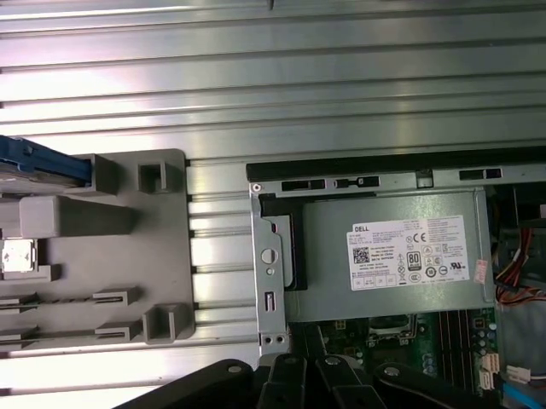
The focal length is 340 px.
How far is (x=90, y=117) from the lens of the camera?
1.237 feet

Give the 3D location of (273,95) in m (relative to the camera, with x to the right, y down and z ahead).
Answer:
(0.001, -0.127, 0.380)

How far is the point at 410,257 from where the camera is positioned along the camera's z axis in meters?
0.217

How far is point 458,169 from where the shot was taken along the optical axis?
0.210 m

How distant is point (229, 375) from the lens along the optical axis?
0.101 meters

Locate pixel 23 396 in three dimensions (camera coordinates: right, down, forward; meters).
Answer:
(-0.272, 0.205, 0.364)

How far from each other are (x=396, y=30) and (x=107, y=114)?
34.3 cm

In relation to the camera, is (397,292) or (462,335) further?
(462,335)

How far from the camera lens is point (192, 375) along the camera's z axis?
0.328 feet

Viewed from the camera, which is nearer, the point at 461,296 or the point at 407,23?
the point at 461,296

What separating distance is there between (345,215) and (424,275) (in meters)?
0.064

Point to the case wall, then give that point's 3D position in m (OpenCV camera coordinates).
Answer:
[269,255], at (-0.002, 0.028, 0.202)

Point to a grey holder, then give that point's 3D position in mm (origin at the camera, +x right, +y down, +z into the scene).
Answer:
(171, 214), at (-111, 6, 368)

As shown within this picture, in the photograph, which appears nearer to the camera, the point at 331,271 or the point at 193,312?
the point at 331,271

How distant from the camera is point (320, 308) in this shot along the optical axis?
8.44 inches

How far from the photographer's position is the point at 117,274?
1.194 feet

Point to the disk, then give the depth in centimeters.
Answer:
[38,160], 25.8 centimeters

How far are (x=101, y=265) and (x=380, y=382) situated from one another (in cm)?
34.2

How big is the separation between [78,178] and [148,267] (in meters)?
0.115

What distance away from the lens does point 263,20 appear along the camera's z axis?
0.383 metres
